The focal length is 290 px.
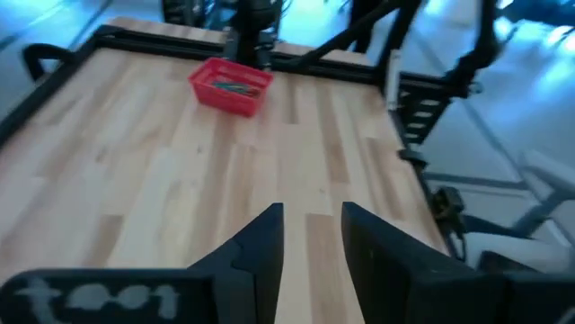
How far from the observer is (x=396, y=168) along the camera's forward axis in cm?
57.9

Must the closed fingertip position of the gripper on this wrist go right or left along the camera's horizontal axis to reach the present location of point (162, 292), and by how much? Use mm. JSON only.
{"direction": "left", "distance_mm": 26}

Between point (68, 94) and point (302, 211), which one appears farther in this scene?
point (68, 94)

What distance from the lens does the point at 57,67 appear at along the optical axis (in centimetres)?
59.2

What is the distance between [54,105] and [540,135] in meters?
3.10

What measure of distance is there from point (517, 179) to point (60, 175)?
94.77 inches

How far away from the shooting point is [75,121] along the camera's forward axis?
0.52 metres

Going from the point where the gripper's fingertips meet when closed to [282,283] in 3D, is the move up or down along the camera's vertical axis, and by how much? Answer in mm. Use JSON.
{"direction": "down", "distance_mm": 137}

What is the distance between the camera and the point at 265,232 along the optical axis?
0.08 meters

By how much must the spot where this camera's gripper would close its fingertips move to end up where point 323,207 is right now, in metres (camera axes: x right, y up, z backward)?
(0.047, -0.050, -0.374)

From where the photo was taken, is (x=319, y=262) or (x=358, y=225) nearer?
(x=358, y=225)

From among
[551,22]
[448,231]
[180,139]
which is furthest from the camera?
[551,22]

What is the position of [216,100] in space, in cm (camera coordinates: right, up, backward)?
(-15.0, 13.3, -59.5)

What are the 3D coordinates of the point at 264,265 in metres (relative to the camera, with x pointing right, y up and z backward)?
(-0.005, -0.022, -0.064)

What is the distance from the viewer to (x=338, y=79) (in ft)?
2.56

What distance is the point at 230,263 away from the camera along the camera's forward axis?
6.3cm

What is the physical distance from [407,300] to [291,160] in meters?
0.48

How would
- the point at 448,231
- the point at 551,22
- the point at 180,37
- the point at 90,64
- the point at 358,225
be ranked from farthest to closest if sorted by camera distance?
the point at 551,22 → the point at 180,37 → the point at 90,64 → the point at 448,231 → the point at 358,225

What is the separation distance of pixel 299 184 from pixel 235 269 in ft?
1.48

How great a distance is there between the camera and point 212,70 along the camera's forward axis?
25.36 inches

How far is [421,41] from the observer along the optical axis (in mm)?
3064

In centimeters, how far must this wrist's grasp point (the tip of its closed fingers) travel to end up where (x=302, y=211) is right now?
36.5

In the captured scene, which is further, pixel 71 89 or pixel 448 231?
pixel 71 89

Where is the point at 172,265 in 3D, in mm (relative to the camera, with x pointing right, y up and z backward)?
(-153, -129, -378)

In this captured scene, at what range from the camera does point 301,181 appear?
0.52 meters

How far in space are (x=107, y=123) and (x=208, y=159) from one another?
204 millimetres

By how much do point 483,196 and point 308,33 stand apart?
1949 mm
